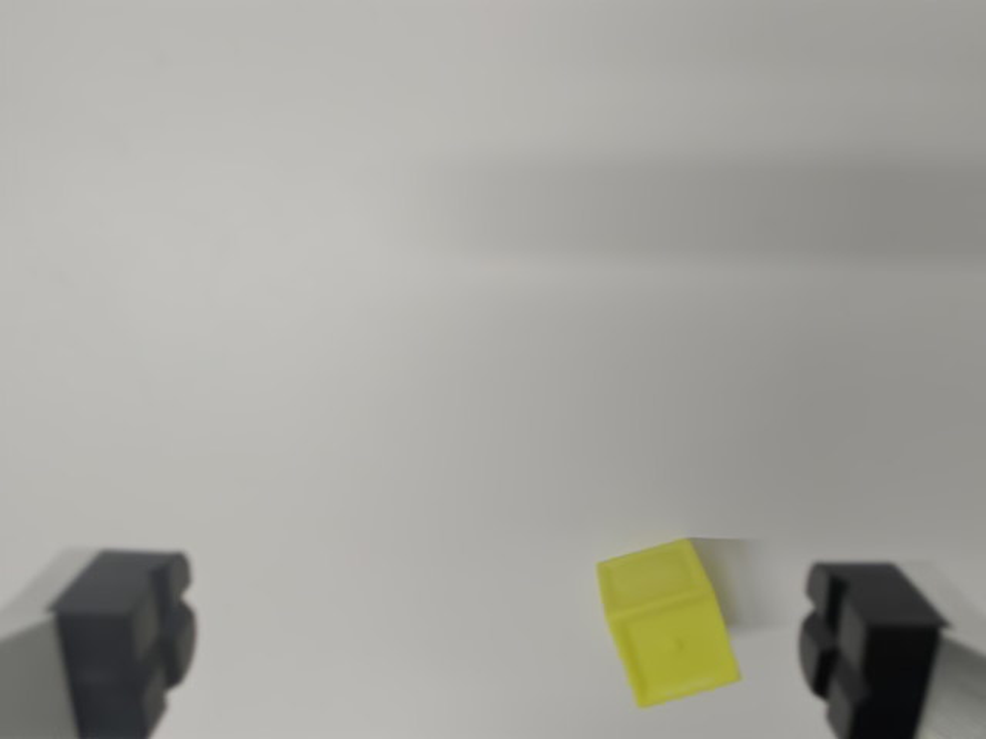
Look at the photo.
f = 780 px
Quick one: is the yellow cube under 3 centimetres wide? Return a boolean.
false
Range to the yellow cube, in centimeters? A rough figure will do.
38 centimetres
